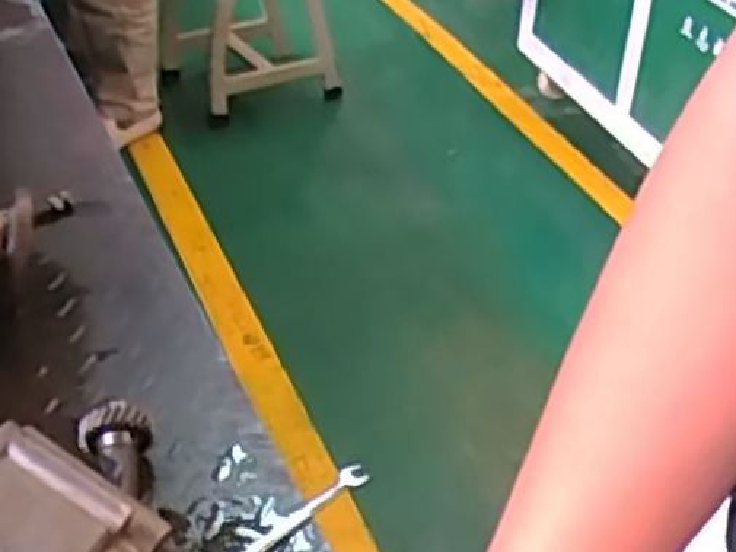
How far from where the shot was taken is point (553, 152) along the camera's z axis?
2.591 meters

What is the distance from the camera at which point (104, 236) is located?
3.351 ft

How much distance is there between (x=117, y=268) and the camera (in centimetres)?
97.7

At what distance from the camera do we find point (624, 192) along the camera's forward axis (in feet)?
7.858

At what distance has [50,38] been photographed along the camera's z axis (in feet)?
4.454

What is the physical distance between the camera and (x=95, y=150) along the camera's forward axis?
3.753 feet

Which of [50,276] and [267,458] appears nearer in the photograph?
[267,458]

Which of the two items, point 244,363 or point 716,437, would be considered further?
point 244,363

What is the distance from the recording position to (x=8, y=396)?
0.946 meters

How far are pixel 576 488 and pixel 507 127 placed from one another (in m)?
2.373

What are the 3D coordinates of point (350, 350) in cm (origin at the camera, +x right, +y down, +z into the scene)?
(-3.4, 15.0, 215.2)

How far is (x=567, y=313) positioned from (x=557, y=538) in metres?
2.048

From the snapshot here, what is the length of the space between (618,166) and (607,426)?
7.587 feet

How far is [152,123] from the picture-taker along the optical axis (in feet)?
8.934

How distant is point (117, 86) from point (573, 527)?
8.037 feet

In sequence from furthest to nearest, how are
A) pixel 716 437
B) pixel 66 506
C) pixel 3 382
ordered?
pixel 3 382 > pixel 66 506 > pixel 716 437

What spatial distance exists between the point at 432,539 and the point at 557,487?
135.8 cm

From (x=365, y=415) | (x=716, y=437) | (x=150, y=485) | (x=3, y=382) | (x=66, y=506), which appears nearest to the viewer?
(x=716, y=437)

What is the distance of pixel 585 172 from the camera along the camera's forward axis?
252.0 cm

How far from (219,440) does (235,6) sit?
2194 mm

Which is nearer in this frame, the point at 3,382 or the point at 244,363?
the point at 3,382

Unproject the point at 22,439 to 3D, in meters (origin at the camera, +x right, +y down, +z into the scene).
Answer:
(-0.178, 0.084, 0.561)

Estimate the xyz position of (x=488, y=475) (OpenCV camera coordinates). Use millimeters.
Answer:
(199, 328, 1748)
